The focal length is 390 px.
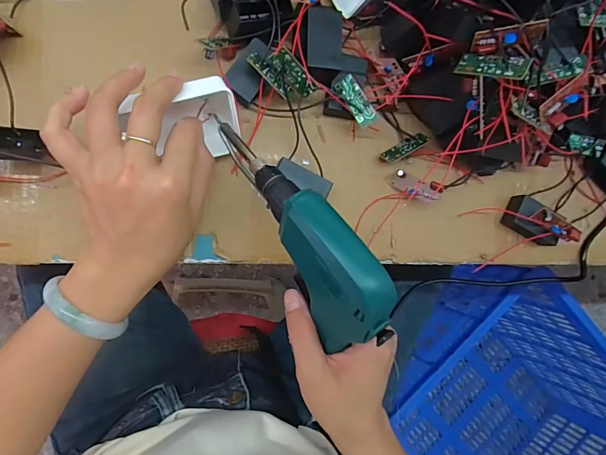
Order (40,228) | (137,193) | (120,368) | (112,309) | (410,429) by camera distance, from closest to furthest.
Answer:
(137,193) → (112,309) → (40,228) → (120,368) → (410,429)

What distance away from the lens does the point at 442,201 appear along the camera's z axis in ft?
1.182

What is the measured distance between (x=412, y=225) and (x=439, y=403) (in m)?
1.023

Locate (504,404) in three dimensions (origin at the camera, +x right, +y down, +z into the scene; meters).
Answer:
(0.619, 0.545, 1.241)

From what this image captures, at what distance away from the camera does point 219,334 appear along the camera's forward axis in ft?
2.150

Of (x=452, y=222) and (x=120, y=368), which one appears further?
(x=120, y=368)

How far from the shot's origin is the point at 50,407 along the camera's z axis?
0.265 meters

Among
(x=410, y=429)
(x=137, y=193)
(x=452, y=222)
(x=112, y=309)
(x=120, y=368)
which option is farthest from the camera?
(x=410, y=429)

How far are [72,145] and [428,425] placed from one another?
1238 millimetres

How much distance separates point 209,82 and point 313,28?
0.318ft

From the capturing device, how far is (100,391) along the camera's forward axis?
0.426 meters

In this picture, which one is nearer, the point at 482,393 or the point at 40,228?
the point at 40,228

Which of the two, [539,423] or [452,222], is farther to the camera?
[539,423]

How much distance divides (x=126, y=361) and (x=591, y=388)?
1.111 m

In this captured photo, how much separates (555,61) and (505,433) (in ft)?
4.139

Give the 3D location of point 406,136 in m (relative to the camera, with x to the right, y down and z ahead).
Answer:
(0.091, -0.081, 0.351)

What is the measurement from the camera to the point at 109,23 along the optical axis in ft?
0.999

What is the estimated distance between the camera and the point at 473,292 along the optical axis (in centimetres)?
89.5

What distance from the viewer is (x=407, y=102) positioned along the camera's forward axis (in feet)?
1.171

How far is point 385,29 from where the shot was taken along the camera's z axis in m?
0.314

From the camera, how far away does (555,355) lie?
1063 mm

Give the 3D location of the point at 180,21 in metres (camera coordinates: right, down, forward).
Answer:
(-0.102, -0.171, 0.316)

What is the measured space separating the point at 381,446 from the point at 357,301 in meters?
0.148
